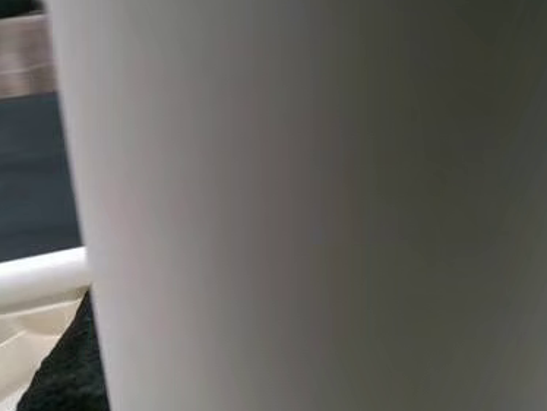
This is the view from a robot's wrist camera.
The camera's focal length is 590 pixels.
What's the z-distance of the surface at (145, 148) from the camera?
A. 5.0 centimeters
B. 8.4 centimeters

A

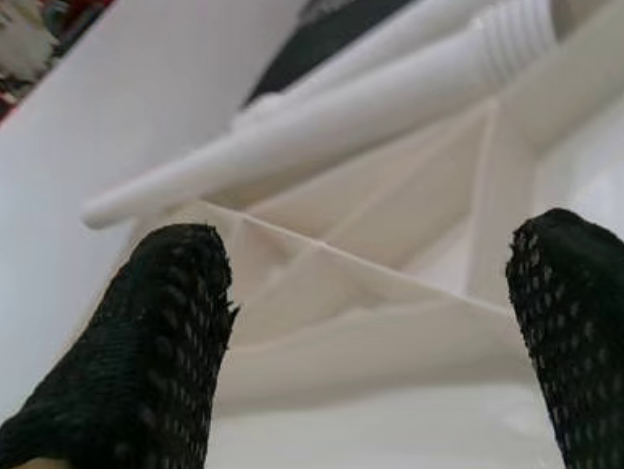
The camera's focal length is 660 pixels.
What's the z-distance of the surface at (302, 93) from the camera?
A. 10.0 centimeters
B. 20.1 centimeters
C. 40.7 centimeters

C

